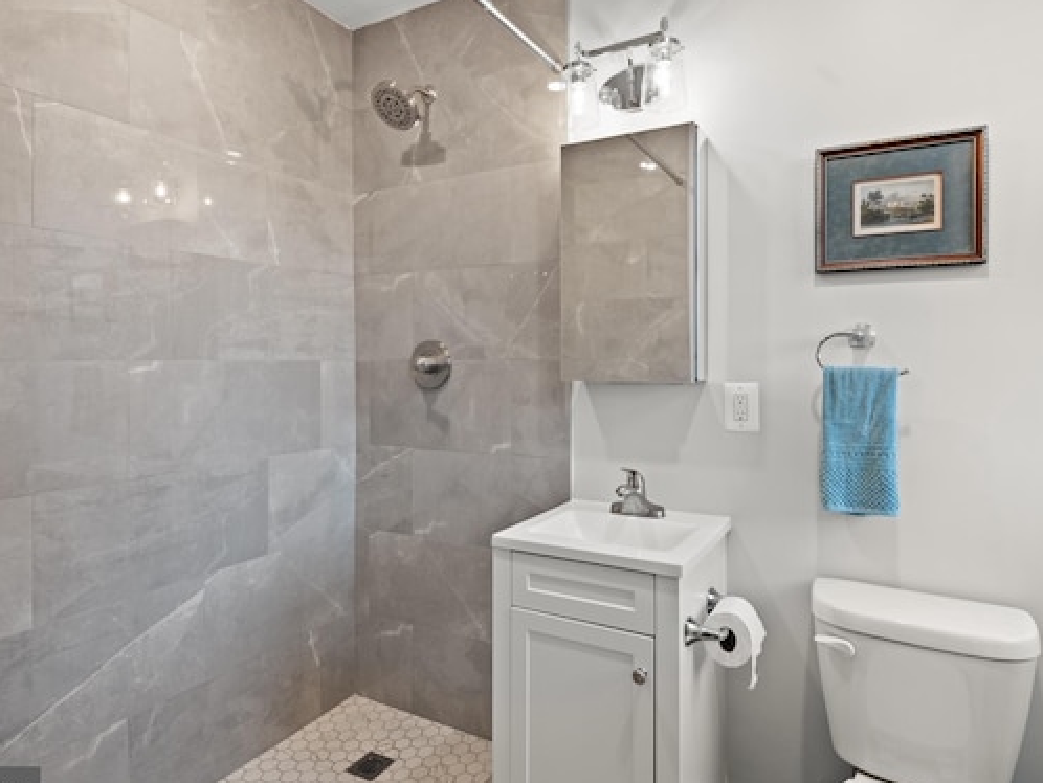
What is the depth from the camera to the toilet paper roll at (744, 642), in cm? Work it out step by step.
Edge pixels: (748, 601), (748, 688)
Physical span across the view ≈ 20.0 cm
Span in the image = 688 - 601 = 87 px
Focal length ≈ 620 px
Depth = focal length × physical span / span in the image = 620 × 20.0 / 87 = 142.5 cm
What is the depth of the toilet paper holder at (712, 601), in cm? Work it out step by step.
Edge pixels: (709, 588), (709, 642)
Physical span across the view ≈ 12.6 cm
Span in the image = 642 - 588 = 54 px
Depth = focal length × physical span / span in the image = 620 × 12.6 / 54 = 144.7 cm
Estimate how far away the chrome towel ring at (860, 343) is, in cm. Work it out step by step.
Edge pixels: (814, 360), (909, 369)
Physical span across the view ≈ 24.5 cm
Span in the image = √((909 - 814)² + (369 - 360)²) = 95 px
Depth = focal length × physical span / span in the image = 620 × 24.5 / 95 = 159.9 cm
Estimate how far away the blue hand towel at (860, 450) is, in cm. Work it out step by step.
Edge pixels: (860, 366), (859, 516)
Physical span across the view ≈ 37.4 cm
Span in the image = √((860 - 859)² + (516 - 366)²) = 150 px
Depth = focal length × physical span / span in the image = 620 × 37.4 / 150 = 154.6 cm
